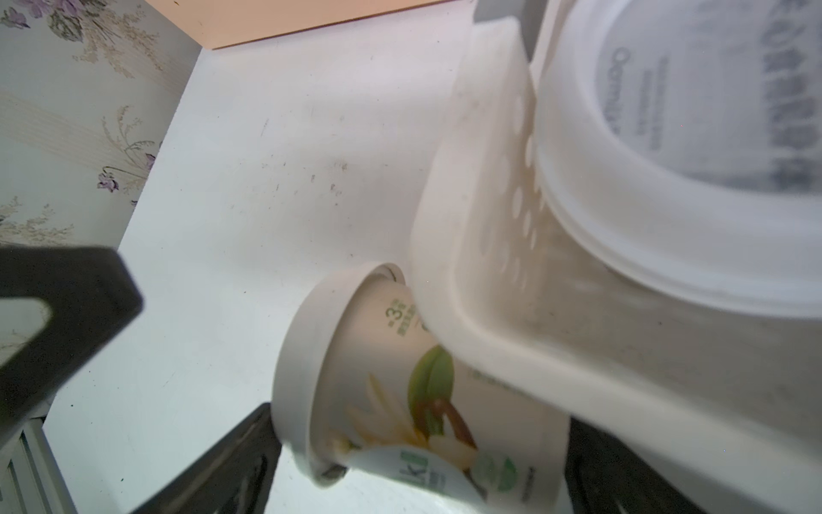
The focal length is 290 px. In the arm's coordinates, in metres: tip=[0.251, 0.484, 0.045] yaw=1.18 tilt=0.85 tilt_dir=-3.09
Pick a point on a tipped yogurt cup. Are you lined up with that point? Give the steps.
Tipped yogurt cup: at (400, 400)
Spot straight below the gripper: (415, 419)
Gap right in the picture ≈ 0.008 m (measured parallel to the ground, though from here the point appears left of the landing spot)
Gap up in the picture ≈ 0.010 m
Picture right, in the arm's axes = (cos(yaw), sin(yaw)) = (cos(1.18), sin(1.18)) = (0.381, 0.925)
Picture up, in the arm's axes = (-sin(yaw), cos(yaw)) = (-0.925, 0.381)
Move = gap right × picture right + gap up × picture up = 0.008 × (0.381, 0.925) + 0.010 × (-0.925, 0.381) = (-0.006, 0.011) m
New position = tip + move = (0.251, 0.484) + (-0.006, 0.011) = (0.245, 0.495) m
Length of the move = √((-0.006)² + 0.011²) = 0.013 m
Lined up (within 0.02 m)? 0.013 < 0.02, so yes
